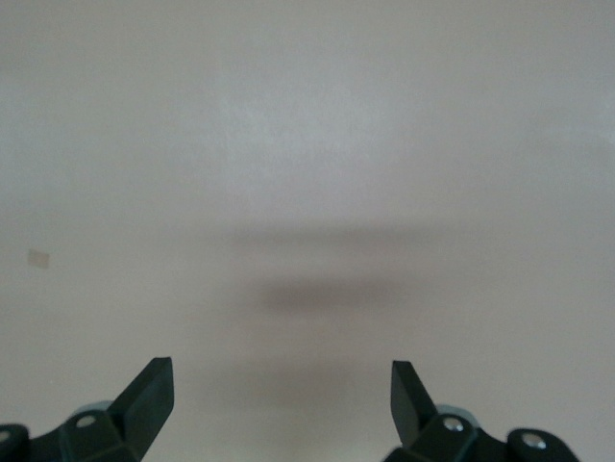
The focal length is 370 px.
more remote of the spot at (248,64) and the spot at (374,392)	the spot at (374,392)
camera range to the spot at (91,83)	500 mm
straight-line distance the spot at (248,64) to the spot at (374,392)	512 mm
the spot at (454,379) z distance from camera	570 mm
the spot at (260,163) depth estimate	518 mm
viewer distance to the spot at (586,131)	516 mm
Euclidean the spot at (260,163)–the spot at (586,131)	458 mm
